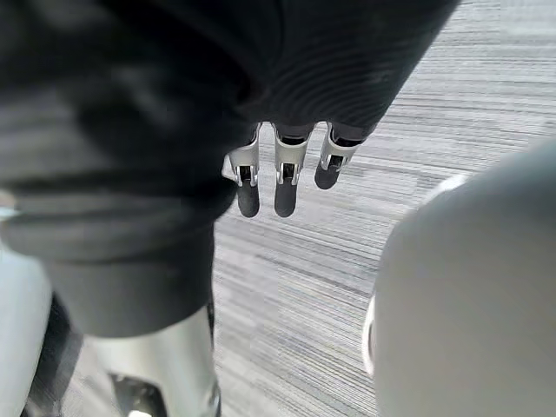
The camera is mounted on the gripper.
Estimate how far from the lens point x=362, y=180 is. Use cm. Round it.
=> 54 centimeters.
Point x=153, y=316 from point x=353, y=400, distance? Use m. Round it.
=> Looks like 0.56 meters.
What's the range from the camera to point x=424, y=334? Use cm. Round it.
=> Looks like 20 centimeters.
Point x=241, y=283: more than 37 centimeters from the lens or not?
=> Yes.
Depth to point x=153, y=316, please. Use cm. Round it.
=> 5 centimeters, roughly.
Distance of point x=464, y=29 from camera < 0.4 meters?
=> No.
